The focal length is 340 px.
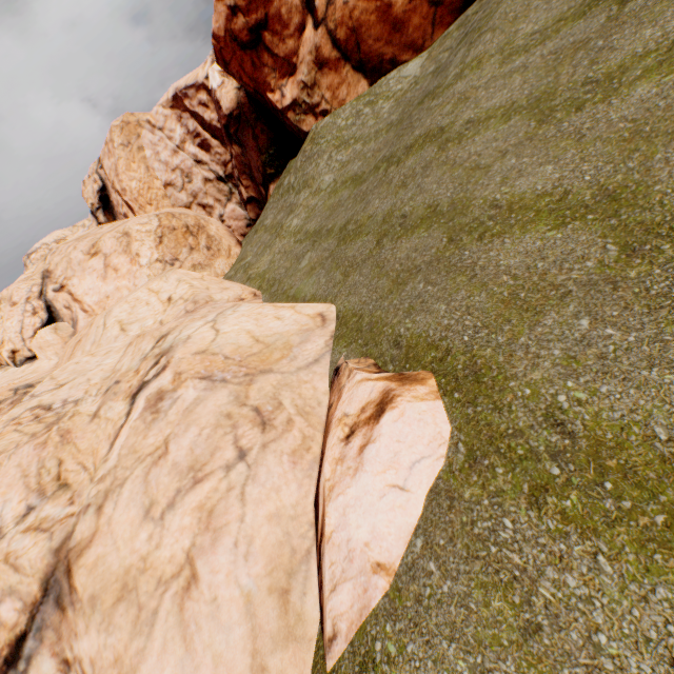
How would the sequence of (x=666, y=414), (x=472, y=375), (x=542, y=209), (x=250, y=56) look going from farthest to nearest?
(x=250, y=56)
(x=542, y=209)
(x=472, y=375)
(x=666, y=414)

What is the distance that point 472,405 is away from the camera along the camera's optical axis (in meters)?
4.14

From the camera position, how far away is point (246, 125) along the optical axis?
102 ft

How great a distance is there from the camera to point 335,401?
5859 mm

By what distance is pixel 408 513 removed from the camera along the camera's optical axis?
3.88 meters

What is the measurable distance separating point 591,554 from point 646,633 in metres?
0.50

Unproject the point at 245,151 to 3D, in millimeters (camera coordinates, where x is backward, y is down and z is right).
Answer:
(-32812, -18098, -8870)

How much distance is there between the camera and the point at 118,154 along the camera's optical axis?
55.9m

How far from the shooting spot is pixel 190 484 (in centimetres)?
575

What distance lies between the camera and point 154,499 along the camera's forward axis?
5840mm

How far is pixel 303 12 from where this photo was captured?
816 inches

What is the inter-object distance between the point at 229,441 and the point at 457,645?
4640mm

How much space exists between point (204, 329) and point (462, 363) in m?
7.17

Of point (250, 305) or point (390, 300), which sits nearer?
point (390, 300)

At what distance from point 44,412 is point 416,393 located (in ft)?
36.4

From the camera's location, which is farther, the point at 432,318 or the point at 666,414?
the point at 432,318

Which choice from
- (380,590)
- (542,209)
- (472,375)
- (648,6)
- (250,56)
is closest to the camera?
(380,590)

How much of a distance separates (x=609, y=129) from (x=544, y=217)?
1878 millimetres

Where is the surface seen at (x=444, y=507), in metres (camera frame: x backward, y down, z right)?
(-3.64, 1.84, 1.17)

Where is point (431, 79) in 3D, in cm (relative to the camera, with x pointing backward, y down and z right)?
(-1545, -1180, 432)

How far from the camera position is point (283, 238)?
62.2 ft

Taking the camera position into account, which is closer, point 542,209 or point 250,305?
point 542,209

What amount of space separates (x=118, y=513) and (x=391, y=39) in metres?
24.8
